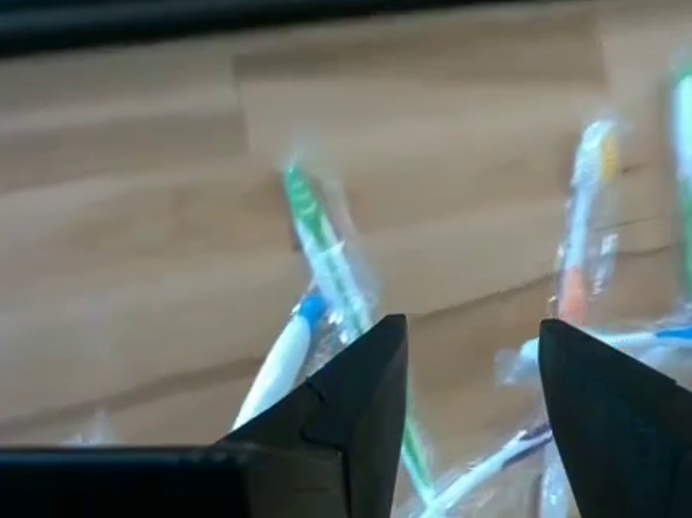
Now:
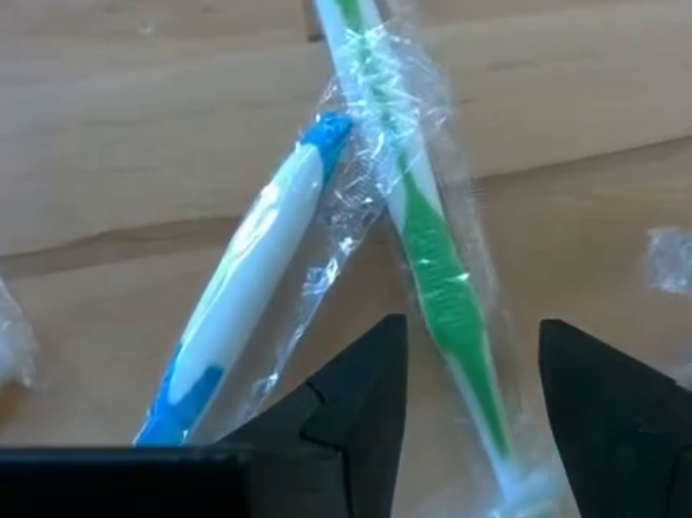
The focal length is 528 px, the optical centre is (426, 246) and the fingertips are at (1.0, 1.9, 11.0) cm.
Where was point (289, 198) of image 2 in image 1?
[291, 347]
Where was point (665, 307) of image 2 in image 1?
[504, 394]
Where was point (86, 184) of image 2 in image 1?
[158, 346]
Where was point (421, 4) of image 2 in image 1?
[358, 226]
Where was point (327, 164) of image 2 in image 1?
[313, 327]
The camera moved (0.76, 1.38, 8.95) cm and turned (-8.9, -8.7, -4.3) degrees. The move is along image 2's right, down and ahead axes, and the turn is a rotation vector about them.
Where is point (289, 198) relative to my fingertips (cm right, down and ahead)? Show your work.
In image 1: (291, 347)
Lens distortion: small
Without the rotation = (291, 347) rotated by (8.9, 8.7, 4.3) degrees = (372, 255)
Disparity in x = 372 - 289 = 83 px
Pixels from centre = 372 - 426 = -54 px
Depth = (focal length * move right - pixels from centre * move ahead) / disparity = (528 * 0.76 - (-54) * 8.95) / 83 = (401.28 - (-483.3)) / 83 = 884.58 / 83 = 10.7 cm
Right of the camera = (x - centre x) * depth / focal length = (289 - 426) * 10.7 / 528 = -2.8 cm
Down from the camera = (y - centre y) * depth / focal length = (198 - 246) * 10.7 / 528 = -1.0 cm
Offset = (right, down, depth) - fingertips = (-2.8, -1.0, 10.7) - (1.0, 1.9, 11.0) = (-3.8, -2.9, -0.3) cm
Between the fingers? no
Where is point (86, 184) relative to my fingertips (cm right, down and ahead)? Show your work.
In image 1: (158, 346)
Lens distortion: small
Without the rotation = (158, 346) rotated by (8.9, 8.7, 4.3) degrees = (252, 243)
Disparity in x = 252 - 86 = 166 px
Pixels from centre = 252 - 426 = -174 px
Depth = (focal length * move right - pixels from centre * move ahead) / disparity = (528 * 0.76 - (-174) * 8.95) / 166 = (401.28 - (-1557.3)) / 166 = 1958.58 / 166 = 11.8 cm
Right of the camera = (x - centre x) * depth / focal length = (86 - 426) * 11.8 / 528 = -7.6 cm
Down from the camera = (y - centre y) * depth / focal length = (184 - 246) * 11.8 / 528 = -1.4 cm
Offset = (right, down, depth) - fingertips = (-7.6, -1.4, 11.8) - (1.0, 1.9, 11.0) = (-8.6, -3.3, 0.8) cm
Between the fingers? no
